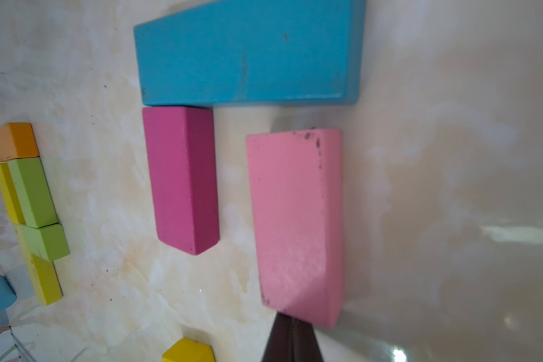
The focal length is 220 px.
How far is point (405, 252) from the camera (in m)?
0.072
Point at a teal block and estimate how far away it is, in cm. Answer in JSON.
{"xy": [242, 49], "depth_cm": 6.9}
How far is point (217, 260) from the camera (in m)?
0.116
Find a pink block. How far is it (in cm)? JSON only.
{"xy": [180, 128], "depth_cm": 8.9}
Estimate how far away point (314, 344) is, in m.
0.070
